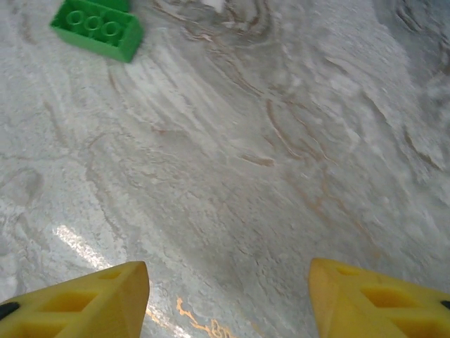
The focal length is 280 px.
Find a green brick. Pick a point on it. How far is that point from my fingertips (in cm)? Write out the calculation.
Where the fingertips would meet: pixel (229, 273), depth ≈ 9.3 cm
Green brick: pixel (105, 31), depth ≈ 21.6 cm
Ahead = object depth - fingertip depth = 21.6 - 9.3 = 12.3 cm
Right of the fingertips ≈ -9.6 cm
Down from the fingertips ≈ -14.5 cm
Distance = √(ahead² + right² + down²) = √(12.3² + (-9.6)² + (-14.5)²) = 21.3 cm
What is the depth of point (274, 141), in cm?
20.8
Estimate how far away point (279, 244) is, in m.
0.191
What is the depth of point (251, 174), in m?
0.203
